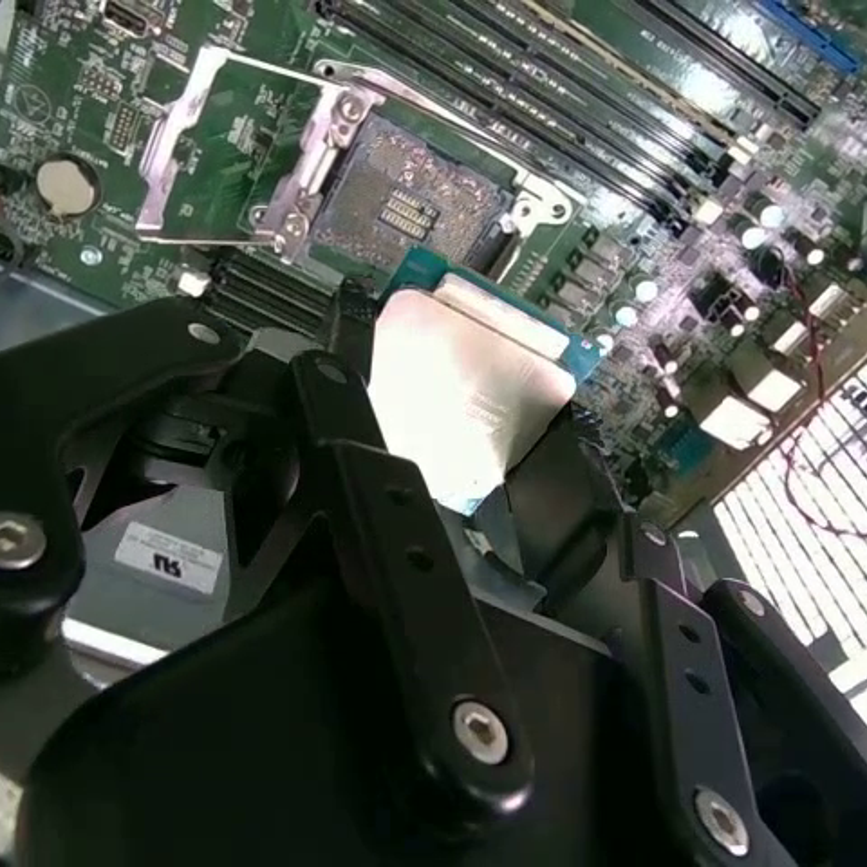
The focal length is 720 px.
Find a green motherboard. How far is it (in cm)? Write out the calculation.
Pixel: (611, 158)
Opposite edges: (15, 233), (858, 233)
Size in pixels = 858 − 15 = 843 px
Physical size ≈ 31.7 cm
Depth = focal length × physical size ÷ size in pixels = 720 × 31.7 ÷ 843 = 27.1 cm
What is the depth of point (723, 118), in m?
0.241
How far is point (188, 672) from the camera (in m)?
0.062
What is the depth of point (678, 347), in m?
0.293
